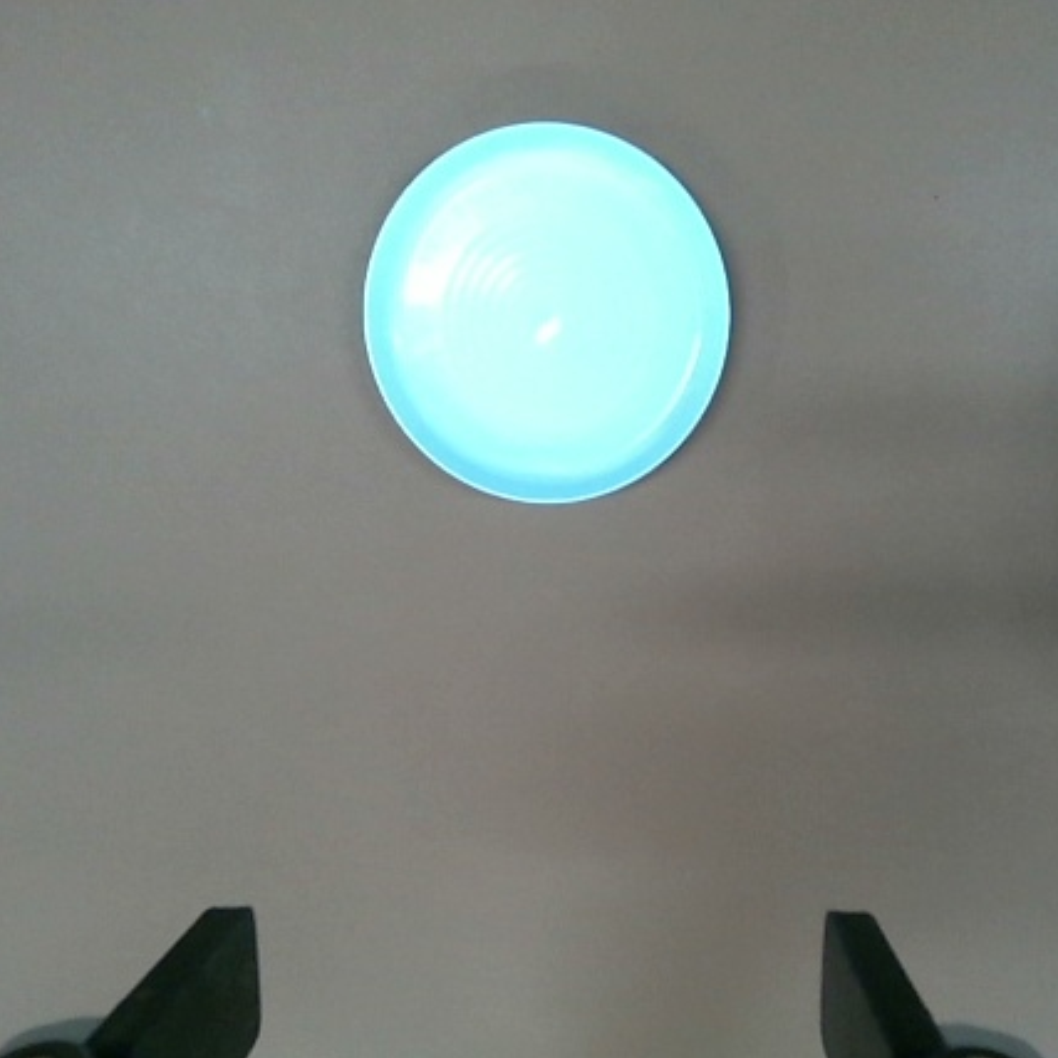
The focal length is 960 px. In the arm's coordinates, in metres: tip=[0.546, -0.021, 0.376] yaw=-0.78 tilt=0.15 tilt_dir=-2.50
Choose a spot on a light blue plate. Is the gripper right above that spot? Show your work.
Light blue plate: pixel (546, 276)
Going straight down, the gripper lands at: (596, 550)
Gap right in the image ~ -0.022 m
Gap up in the image ~ 0.146 m
Image right, in the arm's axes = (cos(yaw), sin(yaw)) = (cos(-0.78), sin(-0.78)) = (0.711, -0.703)
Image up, in the arm's axes = (-sin(yaw), cos(yaw)) = (0.703, 0.711)
Move = gap right * image right + gap up * image up = -0.022 * (0.711, -0.703) + 0.146 * (0.703, 0.711) = (0.087, 0.119) m
New position = tip + move = (0.546, -0.021) + (0.087, 0.119) = (0.633, 0.098) m
Length of the move = sqrt(0.087**2 + 0.119**2) = 0.147 m
Lined up (within 0.02 m)? 0.147 >= 0.02, so no
